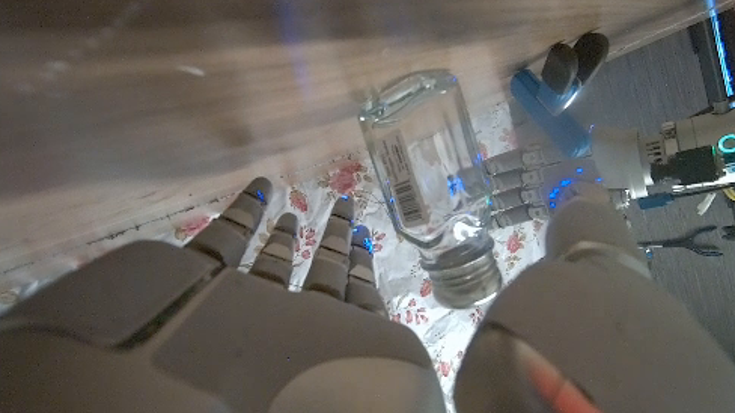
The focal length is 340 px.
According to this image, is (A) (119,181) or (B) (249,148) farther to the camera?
(B) (249,148)

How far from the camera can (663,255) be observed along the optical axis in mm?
1586

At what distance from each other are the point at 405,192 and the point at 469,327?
73.0 cm

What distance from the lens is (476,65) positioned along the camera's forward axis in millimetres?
169

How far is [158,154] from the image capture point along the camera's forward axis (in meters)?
0.11

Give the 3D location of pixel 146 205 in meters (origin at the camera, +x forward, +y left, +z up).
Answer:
(0.201, 0.131, 0.000)

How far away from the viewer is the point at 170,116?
83mm

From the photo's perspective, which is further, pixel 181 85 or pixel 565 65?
pixel 565 65

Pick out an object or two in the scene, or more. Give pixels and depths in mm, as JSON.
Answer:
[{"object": "salt shaker", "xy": [426, 189], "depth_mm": 145}]

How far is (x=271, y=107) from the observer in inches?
4.19

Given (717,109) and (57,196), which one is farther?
(717,109)

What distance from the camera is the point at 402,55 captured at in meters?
0.10

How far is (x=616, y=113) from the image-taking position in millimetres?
1602

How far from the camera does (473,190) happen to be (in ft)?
0.48

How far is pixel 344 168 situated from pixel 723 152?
56.2 centimetres

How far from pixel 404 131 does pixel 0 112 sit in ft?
0.38

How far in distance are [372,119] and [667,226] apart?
76.95 inches

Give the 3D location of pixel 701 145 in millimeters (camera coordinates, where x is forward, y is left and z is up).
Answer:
(263, -260, 44)
